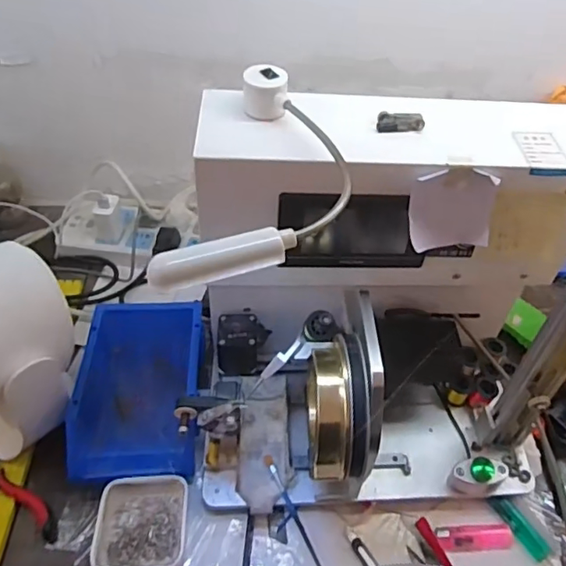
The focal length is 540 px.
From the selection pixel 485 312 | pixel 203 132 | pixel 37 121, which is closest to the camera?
pixel 203 132

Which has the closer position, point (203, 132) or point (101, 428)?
point (203, 132)

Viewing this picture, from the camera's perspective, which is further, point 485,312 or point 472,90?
point 472,90

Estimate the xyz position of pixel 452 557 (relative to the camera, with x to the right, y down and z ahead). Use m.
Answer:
(0.168, 0.267, 0.554)

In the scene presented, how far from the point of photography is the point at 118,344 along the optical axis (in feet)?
2.138

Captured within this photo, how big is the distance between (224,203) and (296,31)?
37.9cm

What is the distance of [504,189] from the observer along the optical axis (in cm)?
43.3

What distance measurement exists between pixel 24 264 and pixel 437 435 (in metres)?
0.476

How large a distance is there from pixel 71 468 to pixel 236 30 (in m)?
0.558

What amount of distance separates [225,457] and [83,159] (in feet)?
1.639

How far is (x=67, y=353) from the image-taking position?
57.9 cm

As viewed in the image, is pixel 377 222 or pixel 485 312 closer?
pixel 377 222

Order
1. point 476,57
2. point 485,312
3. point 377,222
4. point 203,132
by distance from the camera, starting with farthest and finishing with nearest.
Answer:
point 476,57 → point 485,312 → point 377,222 → point 203,132

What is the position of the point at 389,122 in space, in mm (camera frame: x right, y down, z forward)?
(91, -138, 441)

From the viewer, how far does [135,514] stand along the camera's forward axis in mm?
569

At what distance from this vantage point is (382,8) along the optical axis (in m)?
0.663

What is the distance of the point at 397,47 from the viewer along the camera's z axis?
27.20 inches

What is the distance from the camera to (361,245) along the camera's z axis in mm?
568

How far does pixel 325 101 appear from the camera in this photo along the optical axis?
18.31 inches

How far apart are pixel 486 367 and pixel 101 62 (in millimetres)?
650

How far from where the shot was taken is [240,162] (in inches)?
16.75

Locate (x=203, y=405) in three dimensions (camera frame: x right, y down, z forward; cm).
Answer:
(-7.1, 10.8, 51.3)

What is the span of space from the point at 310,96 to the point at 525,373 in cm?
33.2
